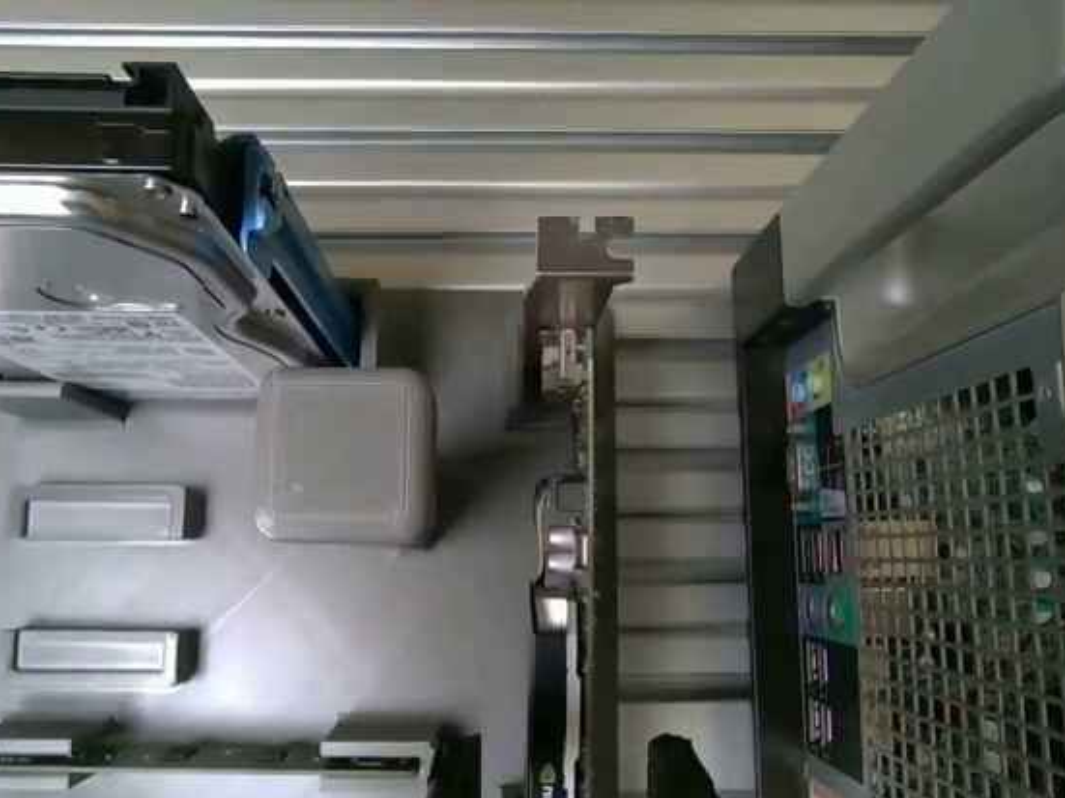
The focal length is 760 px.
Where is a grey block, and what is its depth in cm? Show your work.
Pixel: (343, 453)
Edges: (258, 456), (435, 456)
Apparent size = 435 - 258 = 177 px
Real size: about 2.9 cm
Distance = focal length * real size / apparent size = 760 * 2.9 / 177 = 12.5 cm
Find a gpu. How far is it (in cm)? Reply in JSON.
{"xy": [573, 580], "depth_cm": 18.6}
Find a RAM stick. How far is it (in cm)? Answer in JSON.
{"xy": [176, 754], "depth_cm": 24.0}
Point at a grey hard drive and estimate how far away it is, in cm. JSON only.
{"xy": [62, 252], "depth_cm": 13.5}
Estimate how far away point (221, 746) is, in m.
0.247
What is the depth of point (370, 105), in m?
0.286
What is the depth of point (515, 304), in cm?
27.4
